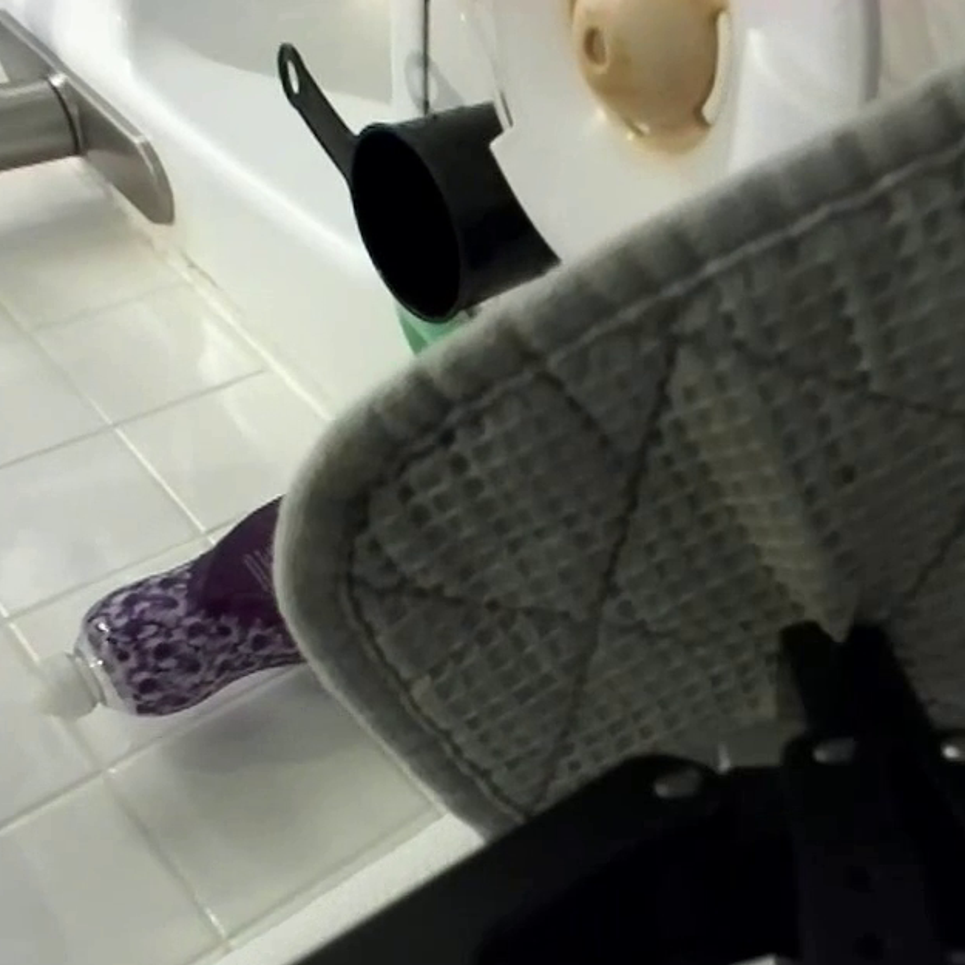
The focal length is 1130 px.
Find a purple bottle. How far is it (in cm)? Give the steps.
Position in the image: (181, 630)
Edge pixels: (146, 580), (211, 695)
Apparent size = √((211 - 146)² + (695 - 580)²) = 132 px
True size ≈ 6.2 cm
Distance = focal length × true size / apparent size = 1130 × 6.2 / 132 = 53.1 cm
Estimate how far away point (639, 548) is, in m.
0.14
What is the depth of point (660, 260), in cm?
12.0
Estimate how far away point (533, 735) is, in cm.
16.0
